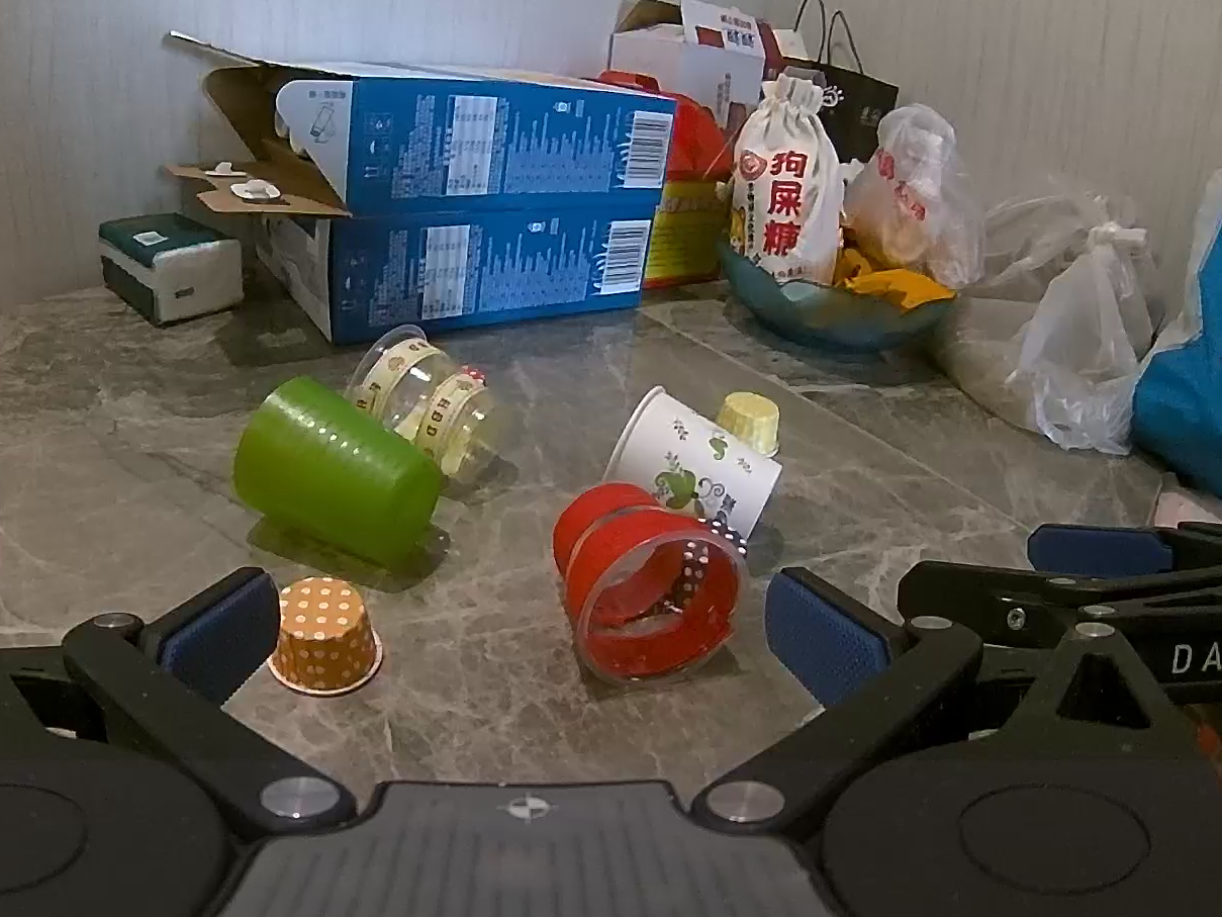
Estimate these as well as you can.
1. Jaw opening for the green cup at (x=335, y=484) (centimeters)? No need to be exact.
7 cm
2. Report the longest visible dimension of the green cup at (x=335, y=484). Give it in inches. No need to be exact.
4 in
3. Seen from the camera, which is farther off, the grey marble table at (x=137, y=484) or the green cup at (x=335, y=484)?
the grey marble table
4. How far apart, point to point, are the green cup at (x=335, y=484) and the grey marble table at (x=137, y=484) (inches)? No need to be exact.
6 in
